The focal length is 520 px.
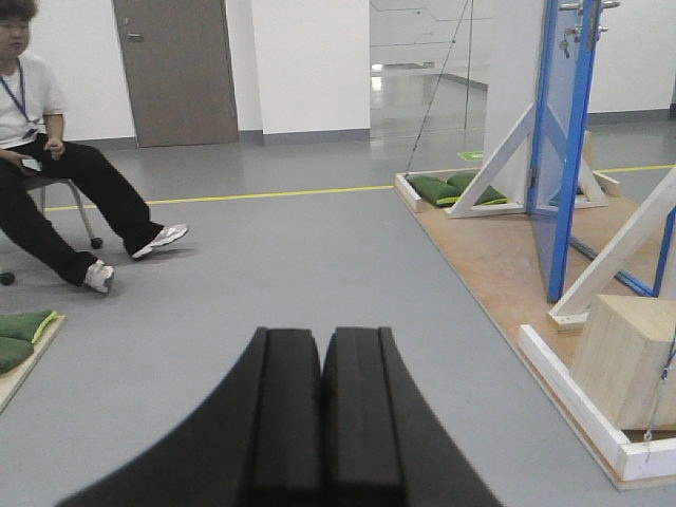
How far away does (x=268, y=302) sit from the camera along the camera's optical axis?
2030 millimetres

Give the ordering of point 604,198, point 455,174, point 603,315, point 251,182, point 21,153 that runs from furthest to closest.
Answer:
1. point 251,182
2. point 455,174
3. point 604,198
4. point 21,153
5. point 603,315

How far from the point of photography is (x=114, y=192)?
2.294m

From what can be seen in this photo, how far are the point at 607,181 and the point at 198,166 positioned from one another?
2.843 meters

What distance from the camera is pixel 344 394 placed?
99 mm

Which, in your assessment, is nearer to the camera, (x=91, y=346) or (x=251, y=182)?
(x=91, y=346)

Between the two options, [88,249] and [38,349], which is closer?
[38,349]

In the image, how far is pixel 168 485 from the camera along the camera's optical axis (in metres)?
0.075

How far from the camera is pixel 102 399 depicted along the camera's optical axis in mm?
1536

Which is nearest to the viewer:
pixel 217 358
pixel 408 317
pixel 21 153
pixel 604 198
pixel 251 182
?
pixel 217 358

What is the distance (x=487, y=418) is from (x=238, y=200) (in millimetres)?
2223

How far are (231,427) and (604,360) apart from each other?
138.8 cm

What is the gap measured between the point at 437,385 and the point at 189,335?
865 mm

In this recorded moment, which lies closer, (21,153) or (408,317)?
(408,317)

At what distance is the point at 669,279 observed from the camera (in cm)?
173.6

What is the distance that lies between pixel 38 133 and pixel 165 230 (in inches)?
26.02

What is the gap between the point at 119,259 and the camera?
8.173ft

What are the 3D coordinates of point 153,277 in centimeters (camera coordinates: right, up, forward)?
(-74.8, -20.7, 229.8)

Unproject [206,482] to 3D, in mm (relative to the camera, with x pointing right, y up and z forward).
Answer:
(-17, -36, 75)

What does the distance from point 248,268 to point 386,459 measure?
89.31 inches

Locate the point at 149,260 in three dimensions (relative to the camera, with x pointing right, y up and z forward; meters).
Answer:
(-0.822, -0.142, 2.462)

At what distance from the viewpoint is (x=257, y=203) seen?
10.437 feet

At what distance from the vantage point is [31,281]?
2312 mm
